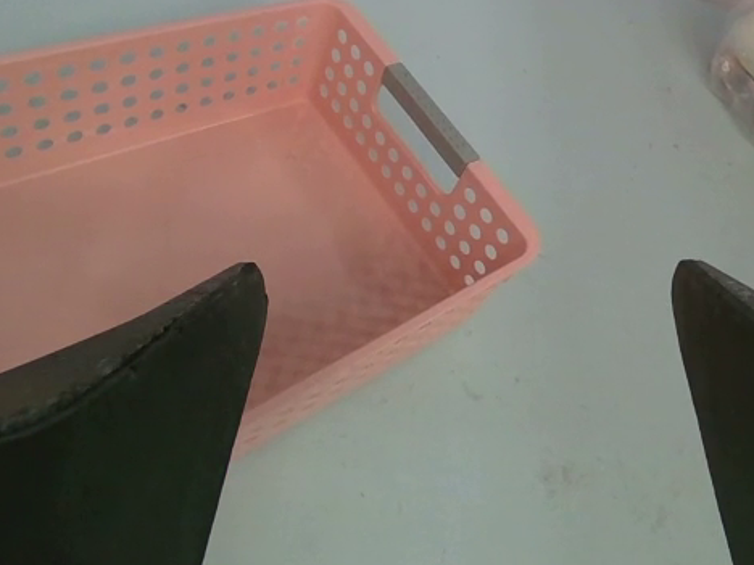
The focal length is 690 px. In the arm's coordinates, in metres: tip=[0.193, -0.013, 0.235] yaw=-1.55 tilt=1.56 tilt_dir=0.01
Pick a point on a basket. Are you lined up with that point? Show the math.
Basket: at (29, 189)
Going straight down, the gripper lands at: (306, 524)
Error right in the image ≈ -0.170 m
Error up in the image ≈ 0.151 m
Image right, in the arm's axes = (cos(yaw), sin(yaw)) = (cos(-1.55), sin(-1.55)) = (0.021, -1.000)
Image up, in the arm's axes = (-sin(yaw), cos(yaw)) = (1.000, 0.021)
Move = error right × image right + error up × image up = -0.170 × (0.021, -1.000) + 0.151 × (1.000, 0.021) = (0.147, 0.173) m
Target = tip + move = (0.193, -0.013) + (0.147, 0.173) = (0.340, 0.160) m
Distance to move = √(0.147² + 0.173²) = 0.227 m
Lined up (within 0.02 m)? 0.227 ≥ 0.02, so no
